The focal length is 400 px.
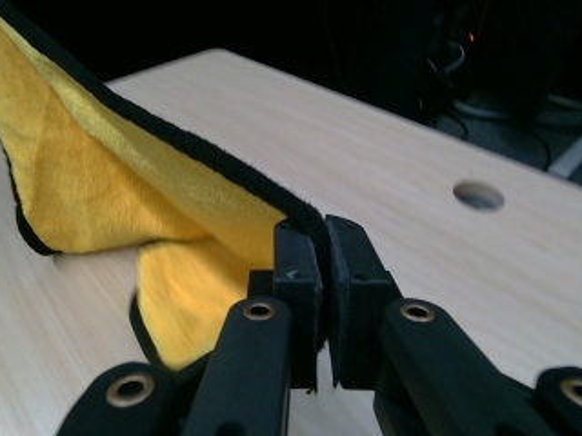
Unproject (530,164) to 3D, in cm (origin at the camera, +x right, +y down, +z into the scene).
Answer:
(99.6, -22.4, 167.9)

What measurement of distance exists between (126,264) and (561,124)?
2089mm

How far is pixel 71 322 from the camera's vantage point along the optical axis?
0.970ft

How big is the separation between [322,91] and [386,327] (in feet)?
1.891

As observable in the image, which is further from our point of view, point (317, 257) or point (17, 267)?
point (17, 267)

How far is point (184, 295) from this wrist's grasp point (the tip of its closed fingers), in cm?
20.8

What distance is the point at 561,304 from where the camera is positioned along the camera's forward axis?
31.3 cm

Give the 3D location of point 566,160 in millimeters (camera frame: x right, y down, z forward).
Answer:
(1113, -232, 1631)

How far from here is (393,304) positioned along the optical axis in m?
0.071

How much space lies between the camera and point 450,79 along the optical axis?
1838 millimetres

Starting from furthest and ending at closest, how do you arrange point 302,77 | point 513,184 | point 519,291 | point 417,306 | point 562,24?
point 302,77 > point 562,24 > point 513,184 > point 519,291 > point 417,306

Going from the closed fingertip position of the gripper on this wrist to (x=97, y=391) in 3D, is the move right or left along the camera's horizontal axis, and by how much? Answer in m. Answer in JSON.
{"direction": "left", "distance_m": 0.030}

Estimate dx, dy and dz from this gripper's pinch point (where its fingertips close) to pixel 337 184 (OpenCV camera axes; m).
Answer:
(0.045, -0.043, 0.316)

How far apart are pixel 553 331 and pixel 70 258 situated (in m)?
0.396

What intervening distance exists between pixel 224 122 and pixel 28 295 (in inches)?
12.36

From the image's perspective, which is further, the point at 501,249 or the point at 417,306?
the point at 501,249

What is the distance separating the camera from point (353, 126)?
0.523 m

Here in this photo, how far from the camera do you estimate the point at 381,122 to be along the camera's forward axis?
52.9 cm

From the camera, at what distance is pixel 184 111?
55.3 cm

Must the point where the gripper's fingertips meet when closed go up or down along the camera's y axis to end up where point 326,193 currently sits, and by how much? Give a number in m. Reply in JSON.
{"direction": "up", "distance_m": 0.032}

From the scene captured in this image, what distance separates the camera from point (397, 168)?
450 millimetres

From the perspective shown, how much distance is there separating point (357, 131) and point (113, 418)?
1.629 feet

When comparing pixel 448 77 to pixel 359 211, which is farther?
pixel 448 77

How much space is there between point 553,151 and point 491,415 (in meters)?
2.070

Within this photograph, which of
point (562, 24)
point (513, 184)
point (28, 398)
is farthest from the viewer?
point (562, 24)

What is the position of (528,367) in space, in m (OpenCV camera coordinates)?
(0.162, 0.102, 0.274)

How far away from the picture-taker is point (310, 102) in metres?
0.575
